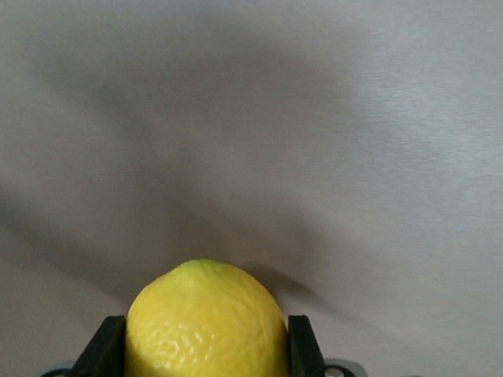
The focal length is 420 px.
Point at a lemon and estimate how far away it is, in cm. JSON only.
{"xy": [206, 372], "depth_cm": 12.3}
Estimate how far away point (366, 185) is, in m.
0.159
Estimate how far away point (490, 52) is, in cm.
14.5
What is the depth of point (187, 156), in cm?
16.5
